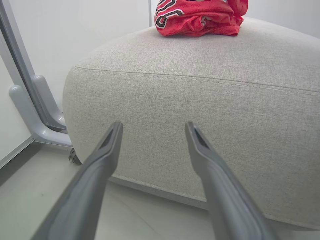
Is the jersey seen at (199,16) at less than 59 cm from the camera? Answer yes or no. Yes.
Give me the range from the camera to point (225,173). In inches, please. 2.5 in.
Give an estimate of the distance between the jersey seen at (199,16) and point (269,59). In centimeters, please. 12.9 cm.
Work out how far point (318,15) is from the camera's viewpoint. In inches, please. 35.9 in.
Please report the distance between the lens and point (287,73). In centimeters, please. 19.2 cm.
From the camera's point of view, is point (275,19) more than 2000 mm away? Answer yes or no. No.
